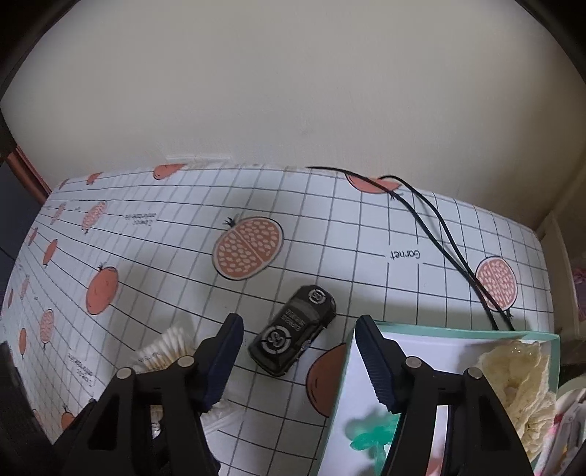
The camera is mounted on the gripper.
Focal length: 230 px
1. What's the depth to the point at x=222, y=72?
157 millimeters
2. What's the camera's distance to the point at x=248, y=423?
125 millimeters
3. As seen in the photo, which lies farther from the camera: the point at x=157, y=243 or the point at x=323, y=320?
the point at x=157, y=243
